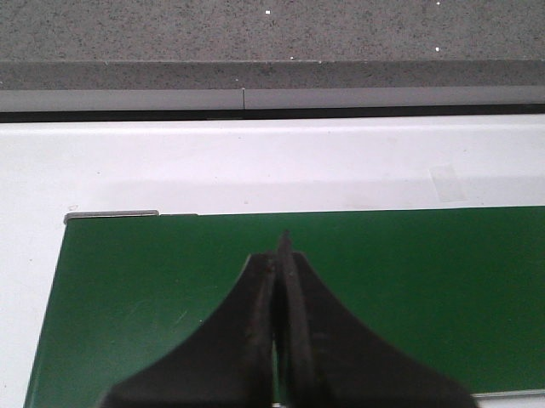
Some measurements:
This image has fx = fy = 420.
**Please report the distance between the lens and the spot at pixel (389,338). Give it in cm. Digits only.**
31.4

**how far away is the spot at pixel (158,157) from the spot at pixel (407,198)
Give it in cm. Digits only.**
28.1

**Tell me how far into the scene the spot at pixel (186,140) sits, measured from the camera. Give it in cm. Digits only.**
49.0

**Please verify whether the lens is less than 60 cm from the spot at pixel (52,303). (yes/no)**
yes

